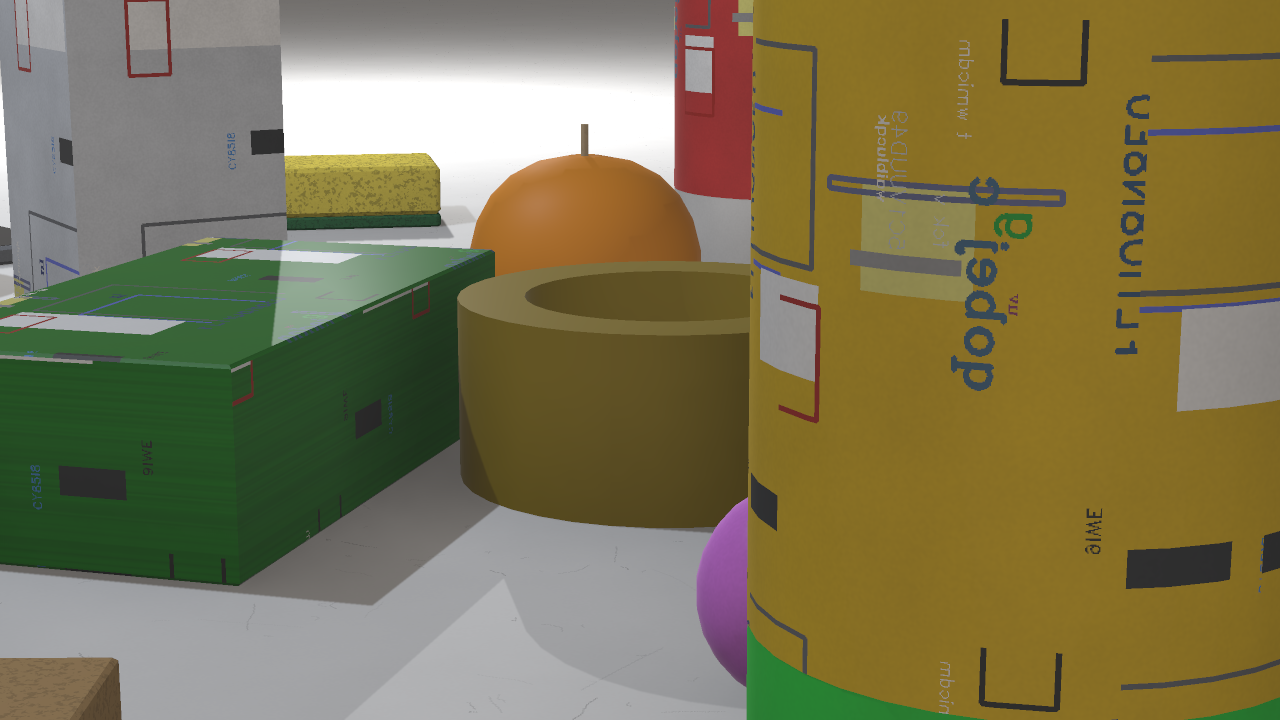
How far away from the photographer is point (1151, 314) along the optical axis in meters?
0.273

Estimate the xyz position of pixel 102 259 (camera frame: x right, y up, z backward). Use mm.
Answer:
(-172, 32, -678)

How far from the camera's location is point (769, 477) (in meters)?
0.308

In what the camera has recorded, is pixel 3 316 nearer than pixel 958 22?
No

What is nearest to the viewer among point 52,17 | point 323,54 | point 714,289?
point 714,289

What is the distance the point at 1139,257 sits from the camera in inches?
10.69

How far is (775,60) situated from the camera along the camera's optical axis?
0.296m

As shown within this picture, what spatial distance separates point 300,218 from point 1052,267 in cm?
76.5

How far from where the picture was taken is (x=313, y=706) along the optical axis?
401 mm

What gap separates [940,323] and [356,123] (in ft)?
4.193

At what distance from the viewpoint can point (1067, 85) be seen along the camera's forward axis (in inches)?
10.52

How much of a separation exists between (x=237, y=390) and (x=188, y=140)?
24.2 centimetres

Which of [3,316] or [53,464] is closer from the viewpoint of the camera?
[53,464]

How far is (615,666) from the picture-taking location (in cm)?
42.2

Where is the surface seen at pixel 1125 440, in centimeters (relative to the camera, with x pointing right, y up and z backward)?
(6.3, -1.1, -27.6)

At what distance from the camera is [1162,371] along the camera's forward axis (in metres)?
0.275

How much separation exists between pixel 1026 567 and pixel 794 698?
0.045 metres

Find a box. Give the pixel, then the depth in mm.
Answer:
(222, 401), 463 mm
